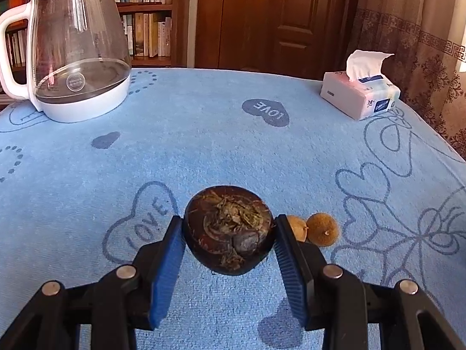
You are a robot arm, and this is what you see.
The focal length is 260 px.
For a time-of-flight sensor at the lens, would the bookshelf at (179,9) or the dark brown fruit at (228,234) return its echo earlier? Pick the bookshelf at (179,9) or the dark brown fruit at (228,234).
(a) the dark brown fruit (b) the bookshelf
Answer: (a)
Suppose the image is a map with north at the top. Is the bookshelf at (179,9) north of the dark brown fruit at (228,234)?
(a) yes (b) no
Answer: (a)
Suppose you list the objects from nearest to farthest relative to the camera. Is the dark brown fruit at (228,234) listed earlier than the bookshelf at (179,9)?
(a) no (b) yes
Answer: (b)
